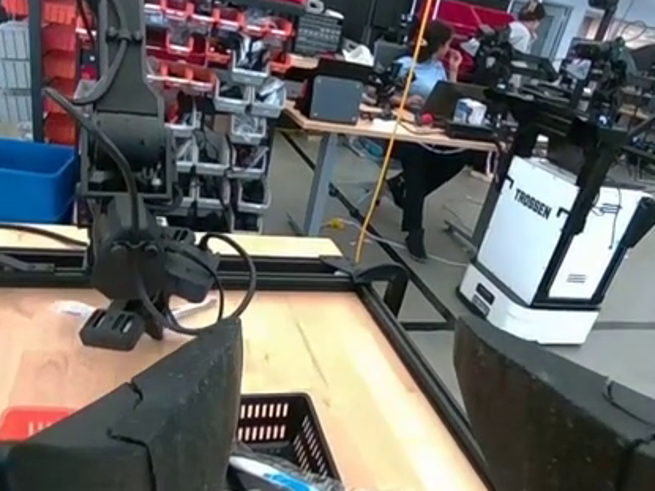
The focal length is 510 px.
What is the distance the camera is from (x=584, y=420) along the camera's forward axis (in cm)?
6.6

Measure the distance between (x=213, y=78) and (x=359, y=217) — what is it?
1.488 metres

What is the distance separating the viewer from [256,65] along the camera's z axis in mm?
2125

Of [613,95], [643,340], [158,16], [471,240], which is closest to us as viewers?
[613,95]

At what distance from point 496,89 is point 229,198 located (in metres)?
1.318

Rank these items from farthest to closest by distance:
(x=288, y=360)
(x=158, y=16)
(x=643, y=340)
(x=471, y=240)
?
(x=471, y=240) → (x=643, y=340) → (x=158, y=16) → (x=288, y=360)

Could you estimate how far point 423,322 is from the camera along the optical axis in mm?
2404

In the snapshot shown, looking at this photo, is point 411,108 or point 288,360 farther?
point 411,108

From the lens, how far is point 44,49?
7.337ft

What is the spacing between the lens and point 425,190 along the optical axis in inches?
119.55

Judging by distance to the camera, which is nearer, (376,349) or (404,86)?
(376,349)

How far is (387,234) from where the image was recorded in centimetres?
321.9

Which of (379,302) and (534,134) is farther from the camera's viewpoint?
(534,134)

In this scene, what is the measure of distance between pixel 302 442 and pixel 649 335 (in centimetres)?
283.0

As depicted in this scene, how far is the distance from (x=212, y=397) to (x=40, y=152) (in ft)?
7.937

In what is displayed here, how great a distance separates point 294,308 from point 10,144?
6.454 feet

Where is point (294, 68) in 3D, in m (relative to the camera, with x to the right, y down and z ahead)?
(-0.158, -0.823, 2.373)

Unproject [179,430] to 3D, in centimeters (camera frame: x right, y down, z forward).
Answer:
(-1.9, 2.4, 6.5)

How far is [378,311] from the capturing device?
729mm

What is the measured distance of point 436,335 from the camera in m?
2.326

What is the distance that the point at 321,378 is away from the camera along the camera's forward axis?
59.5 centimetres

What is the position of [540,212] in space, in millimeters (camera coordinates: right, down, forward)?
(926, -145, 2279)

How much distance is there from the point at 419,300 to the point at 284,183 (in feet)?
4.490
